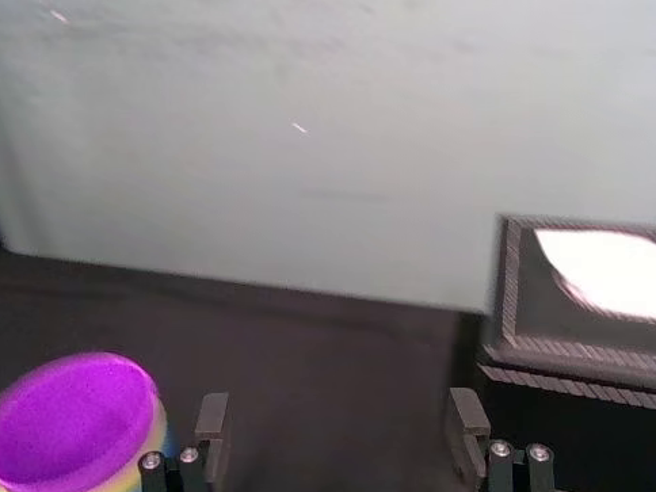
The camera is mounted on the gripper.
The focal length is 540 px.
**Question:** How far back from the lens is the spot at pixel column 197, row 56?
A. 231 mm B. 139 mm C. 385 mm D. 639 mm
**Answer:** D

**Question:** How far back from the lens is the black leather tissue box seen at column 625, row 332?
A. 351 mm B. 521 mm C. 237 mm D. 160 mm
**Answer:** C

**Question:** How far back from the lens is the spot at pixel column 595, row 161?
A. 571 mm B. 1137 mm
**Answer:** A

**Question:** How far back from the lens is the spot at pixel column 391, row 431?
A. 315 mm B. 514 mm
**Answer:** A

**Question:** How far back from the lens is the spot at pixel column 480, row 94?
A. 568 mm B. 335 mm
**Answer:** A

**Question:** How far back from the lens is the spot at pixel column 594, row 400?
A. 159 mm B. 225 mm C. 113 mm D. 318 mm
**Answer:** B

